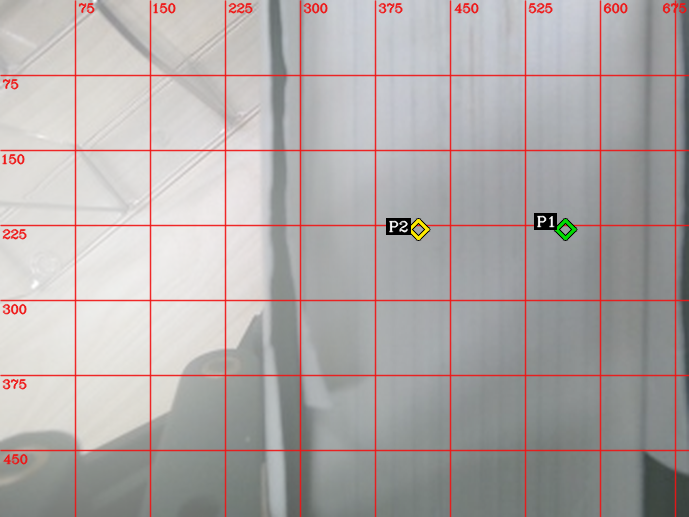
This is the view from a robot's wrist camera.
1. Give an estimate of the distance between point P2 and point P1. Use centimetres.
roughly 2.1 cm
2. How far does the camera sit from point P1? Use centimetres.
I'd say 6.4 cm.
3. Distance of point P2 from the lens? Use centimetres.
Roughly 6.7 cm from the viewpoint.
